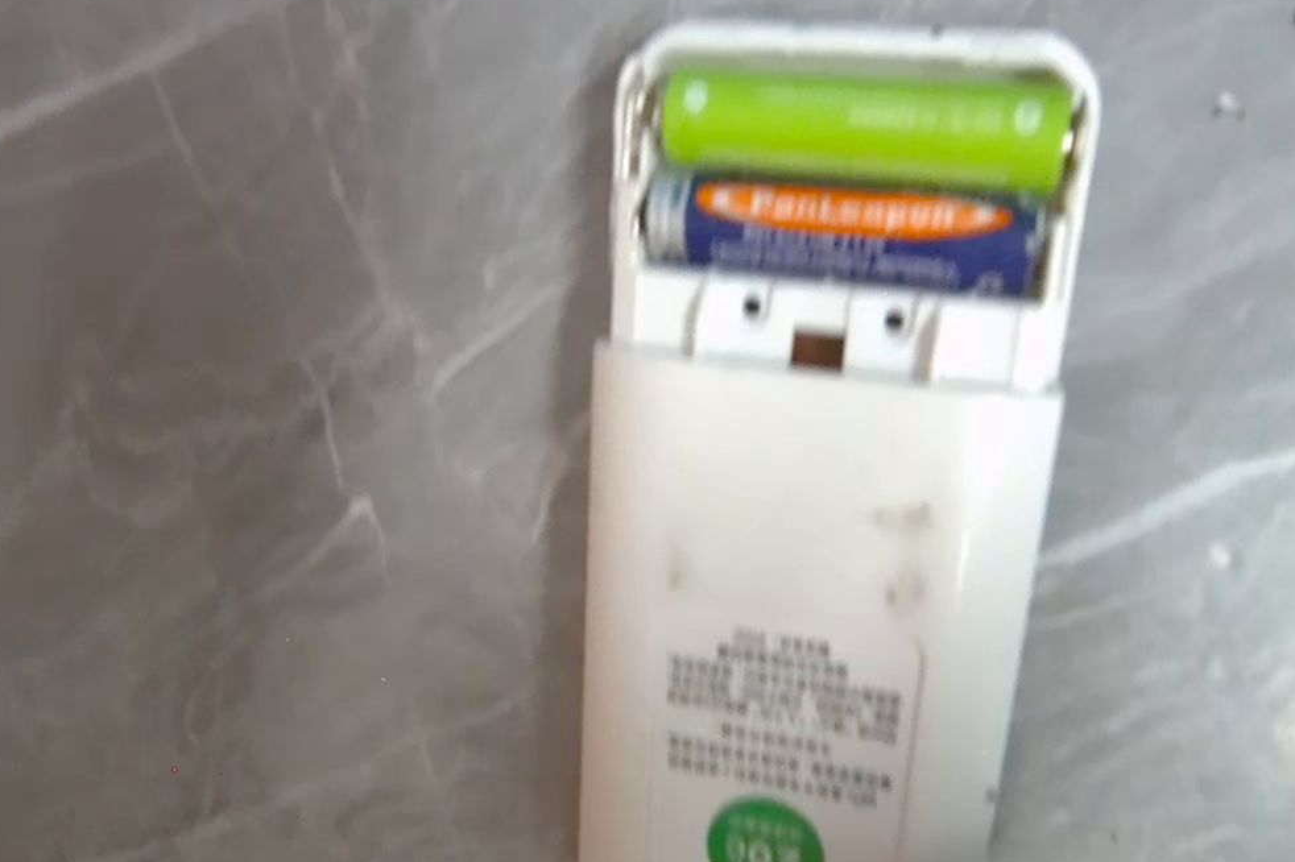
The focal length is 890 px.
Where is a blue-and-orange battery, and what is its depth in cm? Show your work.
Pixel: (939, 241)
Endpoints: (644, 217), (1043, 249)
Span in pixels = √((1043 − 644)² + (249 − 217)²) = 400 px
True span ≈ 4.6 cm
Distance from the camera = focal length × true span / span in pixels = 890 × 4.6 / 400 = 10.2 cm
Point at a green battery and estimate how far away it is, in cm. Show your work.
Pixel: (764, 121)
Endpoints: (660, 106), (1070, 140)
Span in pixels = √((1070 − 660)² + (140 − 106)²) = 411 px
True span ≈ 4.4 cm
Distance from the camera = focal length × true span / span in pixels = 890 × 4.4 / 411 = 9.5 cm
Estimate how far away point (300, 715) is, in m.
0.15
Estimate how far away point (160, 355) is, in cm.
13.9
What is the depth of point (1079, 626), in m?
0.12
